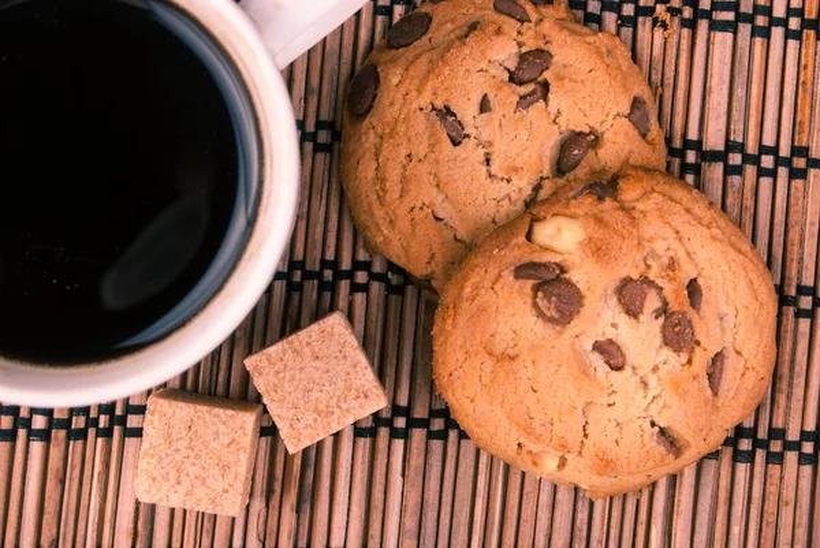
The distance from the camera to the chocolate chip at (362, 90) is 241 mm.
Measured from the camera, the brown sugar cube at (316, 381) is 248 mm away.
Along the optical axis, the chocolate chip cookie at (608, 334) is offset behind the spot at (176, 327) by 41 mm.
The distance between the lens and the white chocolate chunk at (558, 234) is 226 mm.
